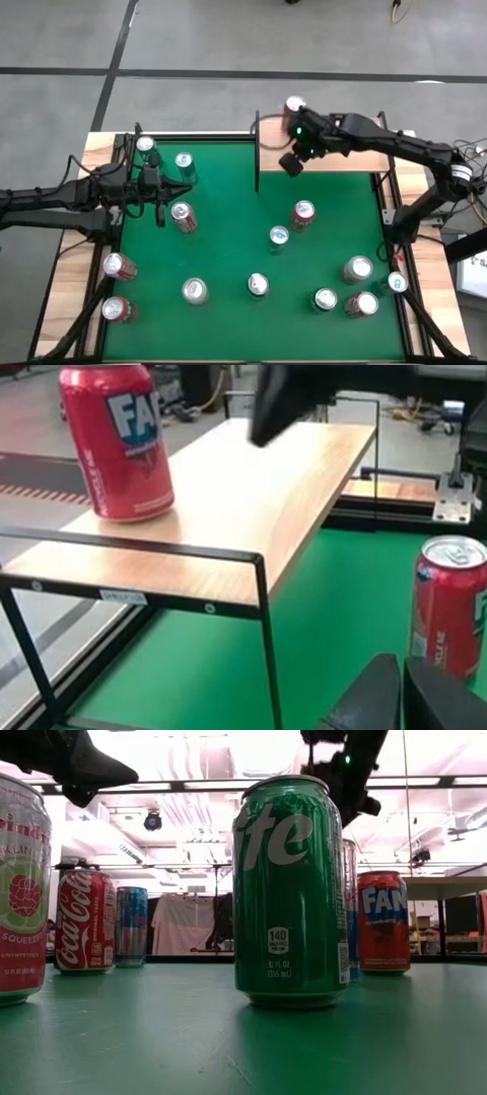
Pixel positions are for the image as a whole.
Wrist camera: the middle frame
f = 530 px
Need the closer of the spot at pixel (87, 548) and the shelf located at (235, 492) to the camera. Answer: the spot at pixel (87, 548)
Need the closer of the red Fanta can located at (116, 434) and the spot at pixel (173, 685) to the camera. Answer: the red Fanta can located at (116, 434)
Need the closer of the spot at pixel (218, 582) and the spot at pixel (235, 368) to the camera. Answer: the spot at pixel (218, 582)
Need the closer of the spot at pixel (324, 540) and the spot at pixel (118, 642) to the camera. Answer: the spot at pixel (118, 642)
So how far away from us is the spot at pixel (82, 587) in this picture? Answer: Roughly 0.377 m from the viewpoint.
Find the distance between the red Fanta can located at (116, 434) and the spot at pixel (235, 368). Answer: About 4.659 m.
